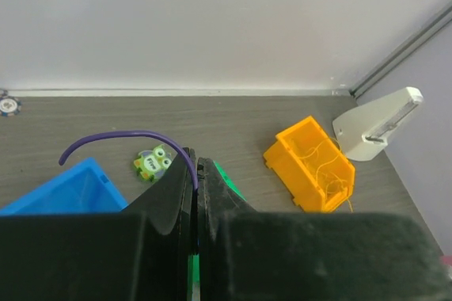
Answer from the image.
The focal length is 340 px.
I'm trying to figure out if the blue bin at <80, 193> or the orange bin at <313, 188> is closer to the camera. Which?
blue bin
